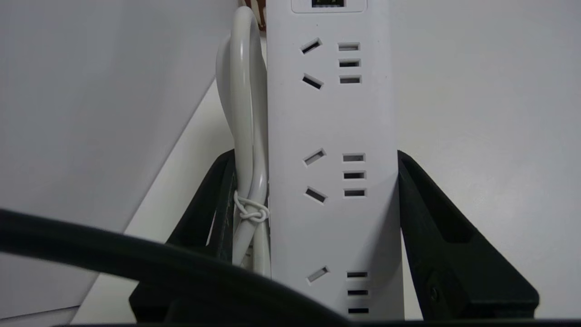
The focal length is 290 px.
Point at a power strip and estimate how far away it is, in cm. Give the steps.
Location: (336, 243)
Endpoints: (269, 162), (397, 158)
Size in the image = √((397 − 269)² + (162 − 158)²) = 128 px
Actual size ≈ 4.6 cm
Depth = focal length × actual size / size in the image = 290 × 4.6 / 128 = 10.4 cm
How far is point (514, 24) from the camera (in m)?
0.29
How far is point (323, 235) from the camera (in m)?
0.10
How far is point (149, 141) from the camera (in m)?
0.26
